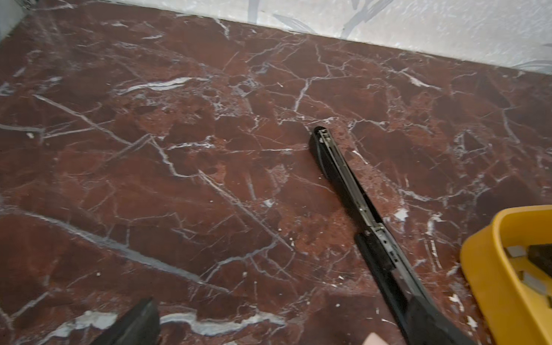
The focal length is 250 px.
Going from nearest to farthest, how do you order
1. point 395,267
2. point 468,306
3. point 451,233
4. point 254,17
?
1. point 395,267
2. point 468,306
3. point 451,233
4. point 254,17

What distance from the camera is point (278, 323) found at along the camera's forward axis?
237 millimetres

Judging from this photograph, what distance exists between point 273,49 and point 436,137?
0.317 meters

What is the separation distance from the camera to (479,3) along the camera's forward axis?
0.510 m

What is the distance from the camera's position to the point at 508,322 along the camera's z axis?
0.777ft

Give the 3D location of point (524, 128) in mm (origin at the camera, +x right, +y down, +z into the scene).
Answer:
(480, -80, 470)

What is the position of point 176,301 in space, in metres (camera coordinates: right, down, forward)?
(-0.090, 0.110, 0.233)

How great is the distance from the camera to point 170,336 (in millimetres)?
219

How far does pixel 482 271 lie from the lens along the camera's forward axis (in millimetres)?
263

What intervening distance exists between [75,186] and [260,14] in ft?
1.429

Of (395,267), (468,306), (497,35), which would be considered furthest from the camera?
(497,35)

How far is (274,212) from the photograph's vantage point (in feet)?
0.962

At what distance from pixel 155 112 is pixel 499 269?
42.5 cm

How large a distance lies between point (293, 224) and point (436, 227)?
0.191m

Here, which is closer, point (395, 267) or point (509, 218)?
point (395, 267)

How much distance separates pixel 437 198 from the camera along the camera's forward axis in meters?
0.344

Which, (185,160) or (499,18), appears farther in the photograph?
(499,18)

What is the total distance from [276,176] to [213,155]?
8.3 cm

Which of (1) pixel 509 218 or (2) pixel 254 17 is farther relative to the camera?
(2) pixel 254 17

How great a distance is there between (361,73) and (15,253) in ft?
1.702

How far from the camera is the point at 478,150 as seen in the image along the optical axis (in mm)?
413

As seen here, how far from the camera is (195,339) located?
0.724 feet

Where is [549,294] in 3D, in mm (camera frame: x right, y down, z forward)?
(328, 136, 293)
